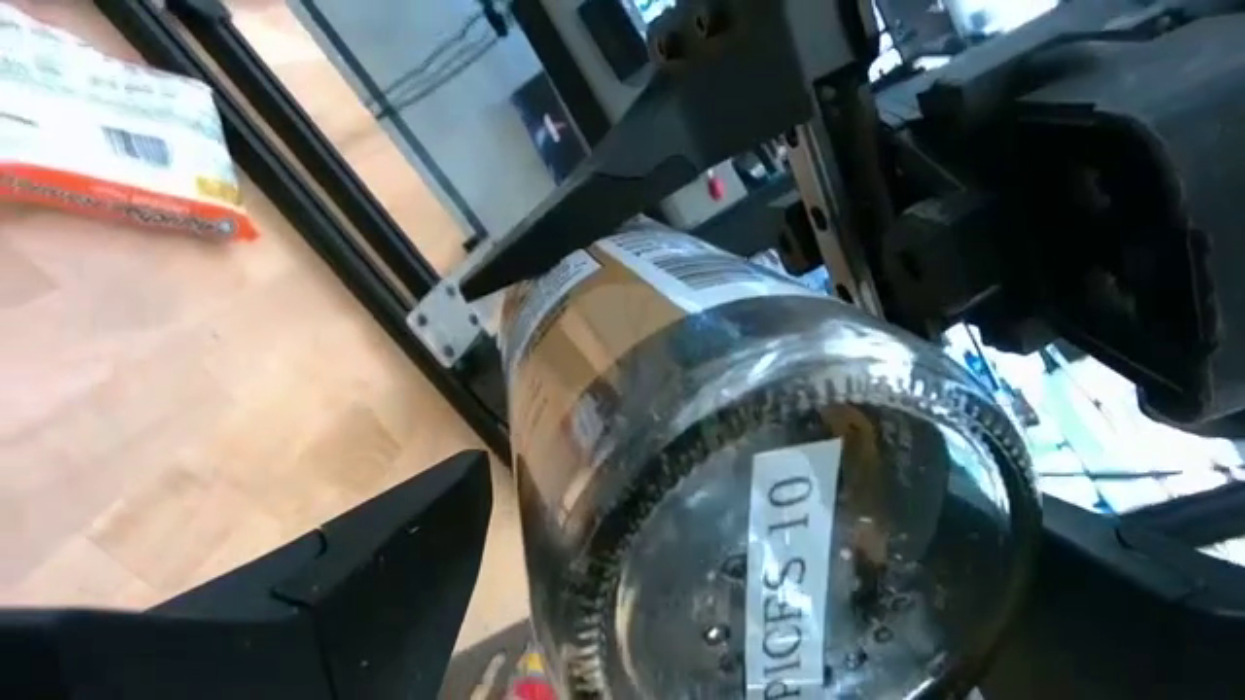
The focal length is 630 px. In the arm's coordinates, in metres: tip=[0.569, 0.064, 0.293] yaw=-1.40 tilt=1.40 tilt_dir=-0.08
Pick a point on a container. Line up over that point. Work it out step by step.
Container: pixel (775, 475)
Going straight down, the gripper lands: below the image
Offset right in the image ≈ -0.024 m
Offset up in the image ≈ -0.032 m (measured in the arm's xy plane; from this camera angle, the point appears above the landing spot)
Image right, in the arm's axes = (cos(yaw), sin(yaw)) = (cos(-1.40), sin(-1.40)) = (0.170, -0.985)
Image up, in the arm's axes = (-sin(yaw), cos(yaw)) = (0.985, 0.170)
Move = offset right × image right + offset up × image up = -0.024 × (0.170, -0.985) + (-0.032) × (0.985, 0.170) = (-0.036, 0.018) m
Goal = tip + move = (0.569, 0.064) + (-0.036, 0.018) = (0.533, 0.082) m
Length of the move = √((-0.036)² + 0.018²) = 0.040 m
Already lined up (within 0.02 m)? 0.040 ≥ 0.02, so no
